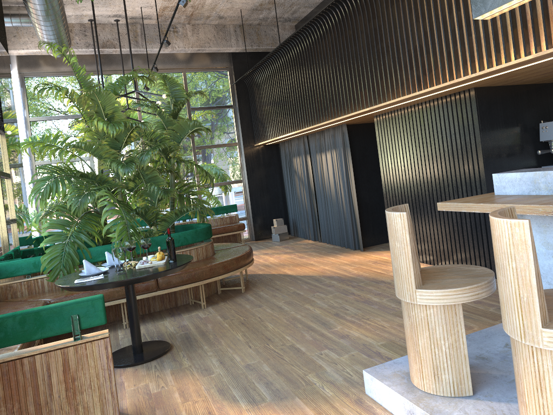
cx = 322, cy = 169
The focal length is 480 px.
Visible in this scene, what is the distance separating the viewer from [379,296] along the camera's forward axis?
16.3 feet

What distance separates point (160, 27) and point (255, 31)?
1857 millimetres

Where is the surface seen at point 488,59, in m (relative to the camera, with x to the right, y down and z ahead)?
(1.43, -0.95, 4.13)

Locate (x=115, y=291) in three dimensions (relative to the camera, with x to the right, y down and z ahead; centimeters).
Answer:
(-209, 124, 486)

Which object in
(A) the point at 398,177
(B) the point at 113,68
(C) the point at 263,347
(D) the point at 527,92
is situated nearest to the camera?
(C) the point at 263,347

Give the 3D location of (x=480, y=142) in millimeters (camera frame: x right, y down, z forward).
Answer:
(1660, -274, 5018)

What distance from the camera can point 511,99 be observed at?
5228mm

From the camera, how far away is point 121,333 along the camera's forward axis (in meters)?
4.80

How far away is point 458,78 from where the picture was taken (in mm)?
4492

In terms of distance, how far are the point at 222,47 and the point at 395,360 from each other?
7807 millimetres

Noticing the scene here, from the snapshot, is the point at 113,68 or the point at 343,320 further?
the point at 113,68

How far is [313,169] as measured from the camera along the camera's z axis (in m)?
8.89

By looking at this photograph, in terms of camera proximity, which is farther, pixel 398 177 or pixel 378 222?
pixel 378 222

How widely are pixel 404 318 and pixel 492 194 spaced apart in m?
1.27

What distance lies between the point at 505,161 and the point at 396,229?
3.06 meters

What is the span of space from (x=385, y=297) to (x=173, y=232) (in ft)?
10.2

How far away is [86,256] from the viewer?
5198 mm

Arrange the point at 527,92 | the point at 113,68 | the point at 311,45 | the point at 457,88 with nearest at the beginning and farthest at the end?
the point at 457,88, the point at 527,92, the point at 311,45, the point at 113,68

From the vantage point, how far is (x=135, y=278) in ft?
11.9

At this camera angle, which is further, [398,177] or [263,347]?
[398,177]

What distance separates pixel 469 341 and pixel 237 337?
2.05 m

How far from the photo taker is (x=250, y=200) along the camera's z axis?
33.6 ft

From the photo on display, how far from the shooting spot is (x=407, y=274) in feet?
8.25
